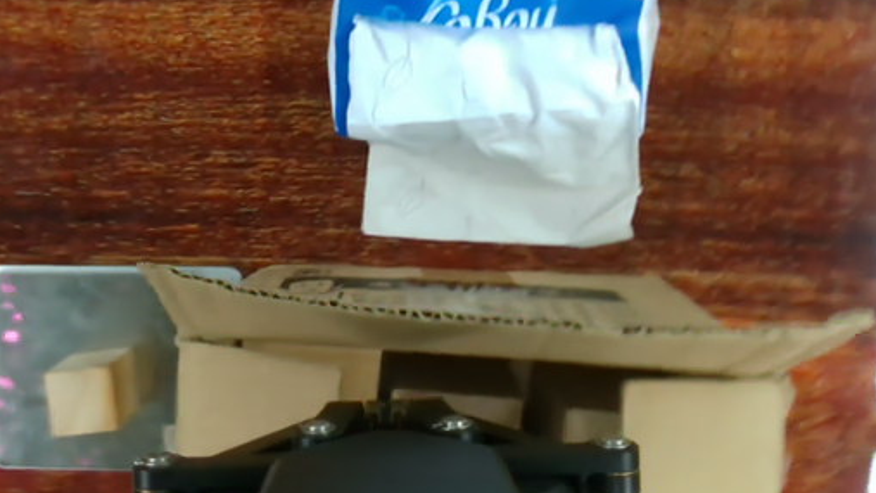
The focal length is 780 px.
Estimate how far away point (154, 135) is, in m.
0.40
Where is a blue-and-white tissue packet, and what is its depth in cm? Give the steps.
Pixel: (491, 49)
Edge pixels: (331, 74), (645, 88)
Apparent size = √((645 − 331)² + (88 − 74)²) = 314 px
Actual size ≈ 14.2 cm
Depth = focal length × actual size ÷ apparent size = 780 × 14.2 ÷ 314 = 35.3 cm
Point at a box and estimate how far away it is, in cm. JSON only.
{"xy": [702, 412], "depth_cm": 26.3}
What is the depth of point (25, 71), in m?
0.40
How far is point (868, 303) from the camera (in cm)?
41.1
